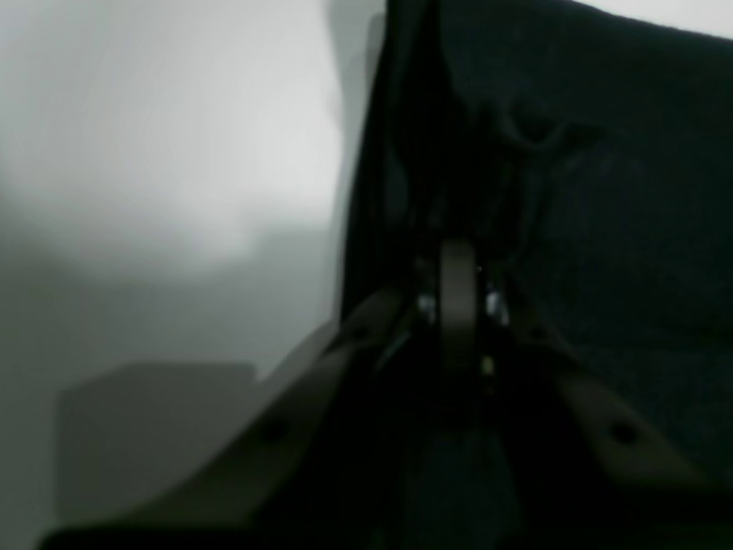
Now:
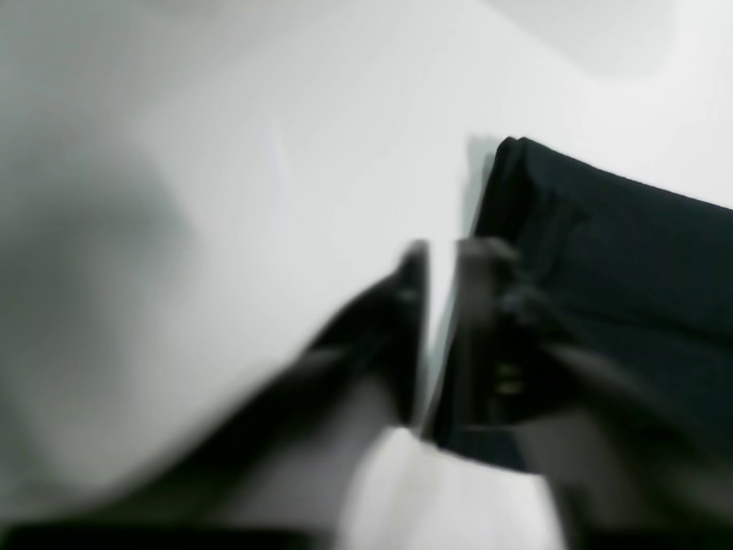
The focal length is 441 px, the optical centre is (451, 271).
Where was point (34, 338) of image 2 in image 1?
out of view
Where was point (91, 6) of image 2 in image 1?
out of view
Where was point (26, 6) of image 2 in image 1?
out of view
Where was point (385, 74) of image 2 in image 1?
out of view
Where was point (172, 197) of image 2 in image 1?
out of view
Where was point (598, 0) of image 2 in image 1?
out of view
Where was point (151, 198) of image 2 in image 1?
out of view
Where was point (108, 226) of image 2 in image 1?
out of view
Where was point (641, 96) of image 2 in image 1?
out of view
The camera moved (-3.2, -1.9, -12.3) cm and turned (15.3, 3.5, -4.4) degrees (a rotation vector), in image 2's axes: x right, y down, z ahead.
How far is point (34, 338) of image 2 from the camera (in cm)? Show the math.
Match in image 1: out of view, so can't triangulate
Estimated depth ≈ 21.4 cm
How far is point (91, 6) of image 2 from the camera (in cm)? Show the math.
Match in image 1: out of view, so can't triangulate
Estimated depth ≈ 26.8 cm
